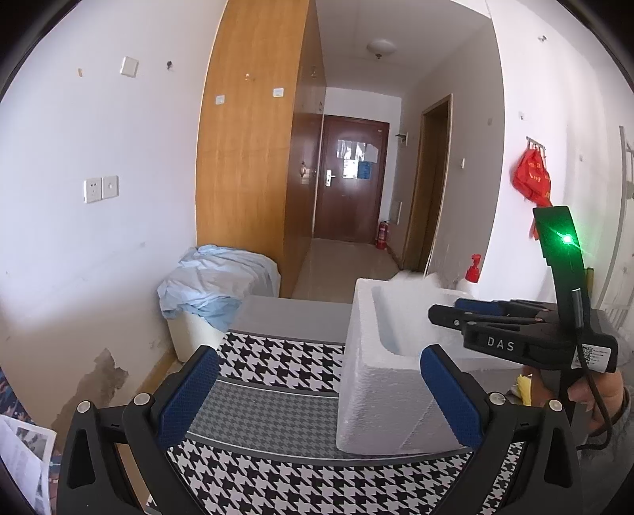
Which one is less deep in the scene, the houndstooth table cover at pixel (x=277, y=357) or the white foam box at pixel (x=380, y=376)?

The white foam box is nearer the lens.

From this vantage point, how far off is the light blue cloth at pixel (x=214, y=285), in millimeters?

1097 mm.

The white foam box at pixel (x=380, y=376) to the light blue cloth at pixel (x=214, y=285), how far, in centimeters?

The distance is about 107.0 cm.

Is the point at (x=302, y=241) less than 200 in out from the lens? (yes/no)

yes

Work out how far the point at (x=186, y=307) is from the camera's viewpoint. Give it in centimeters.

Approximately 103.0 cm.

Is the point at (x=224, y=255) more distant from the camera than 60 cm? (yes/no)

yes

